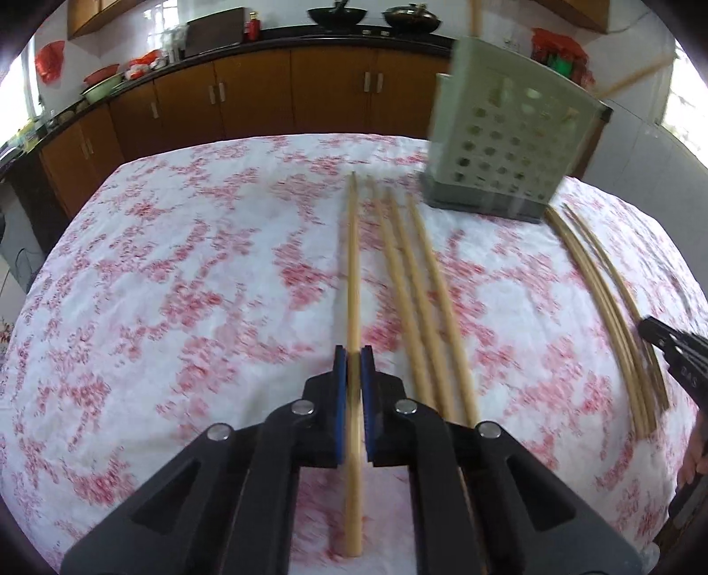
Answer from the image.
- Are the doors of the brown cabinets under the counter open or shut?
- Shut
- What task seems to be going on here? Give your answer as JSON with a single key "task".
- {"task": "picking up and sorting chopsticks on a table"}
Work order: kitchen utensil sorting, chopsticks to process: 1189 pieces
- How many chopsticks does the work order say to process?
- 1189 pieces
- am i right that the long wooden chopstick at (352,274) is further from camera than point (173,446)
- Yes.
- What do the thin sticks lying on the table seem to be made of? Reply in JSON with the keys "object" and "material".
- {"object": "thin sticks", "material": "wood or bamboo"}
